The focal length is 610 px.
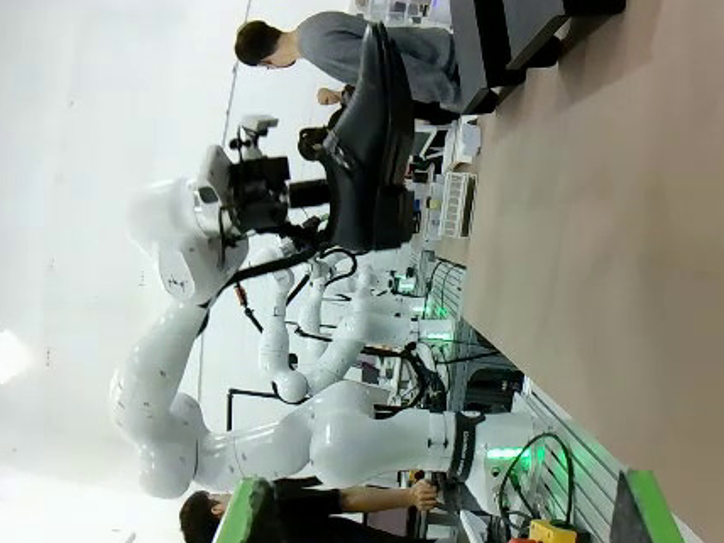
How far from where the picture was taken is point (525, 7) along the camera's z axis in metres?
0.629

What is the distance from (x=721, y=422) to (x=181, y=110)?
490.4 cm

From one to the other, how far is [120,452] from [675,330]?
16.488 feet

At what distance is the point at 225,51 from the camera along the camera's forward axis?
15.444 feet

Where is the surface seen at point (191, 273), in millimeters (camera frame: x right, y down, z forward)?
(-229, 0, 805)

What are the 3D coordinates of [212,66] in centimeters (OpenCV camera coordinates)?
(-122.8, -165.8, 470.0)

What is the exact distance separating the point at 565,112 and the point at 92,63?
4.771 m

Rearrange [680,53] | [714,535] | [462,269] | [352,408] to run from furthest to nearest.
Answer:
[462,269] > [352,408] > [680,53] > [714,535]

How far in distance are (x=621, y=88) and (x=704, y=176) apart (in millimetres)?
191

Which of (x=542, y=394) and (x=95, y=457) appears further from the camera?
(x=95, y=457)

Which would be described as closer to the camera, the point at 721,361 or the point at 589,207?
the point at 721,361

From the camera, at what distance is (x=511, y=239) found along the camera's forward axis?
2.893 feet

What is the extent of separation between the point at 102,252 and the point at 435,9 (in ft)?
10.715

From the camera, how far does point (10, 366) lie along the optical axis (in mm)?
4591

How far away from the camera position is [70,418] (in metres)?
4.729

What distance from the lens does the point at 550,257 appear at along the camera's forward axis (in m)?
0.670

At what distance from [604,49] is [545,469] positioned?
0.687 meters

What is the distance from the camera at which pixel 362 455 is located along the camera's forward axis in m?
0.997

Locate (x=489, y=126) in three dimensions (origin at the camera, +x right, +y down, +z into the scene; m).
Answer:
(0.250, -0.294, 1.186)

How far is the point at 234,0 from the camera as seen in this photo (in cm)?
464.0

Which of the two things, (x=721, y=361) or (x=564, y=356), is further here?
(x=564, y=356)

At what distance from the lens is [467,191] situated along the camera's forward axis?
6.961ft

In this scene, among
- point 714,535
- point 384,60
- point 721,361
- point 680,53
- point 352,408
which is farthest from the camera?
point 352,408
